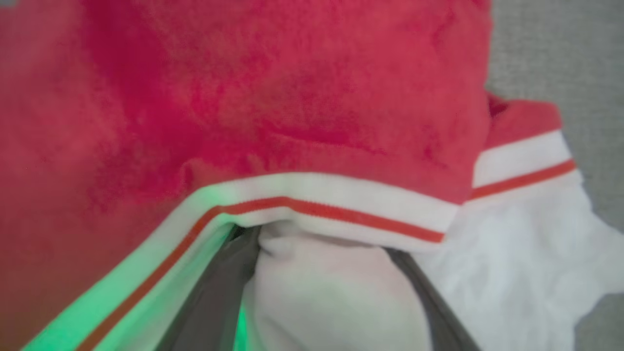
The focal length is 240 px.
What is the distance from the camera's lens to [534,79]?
0.091 metres

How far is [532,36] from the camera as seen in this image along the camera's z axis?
0.089 meters

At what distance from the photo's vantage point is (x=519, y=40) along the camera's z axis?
89mm

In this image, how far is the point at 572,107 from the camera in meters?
0.092

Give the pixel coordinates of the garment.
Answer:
(243,98)

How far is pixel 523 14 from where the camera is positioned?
89 mm

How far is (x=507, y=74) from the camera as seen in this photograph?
3.61 inches

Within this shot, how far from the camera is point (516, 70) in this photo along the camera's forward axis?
0.300ft

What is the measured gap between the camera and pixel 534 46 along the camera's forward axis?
8.9cm
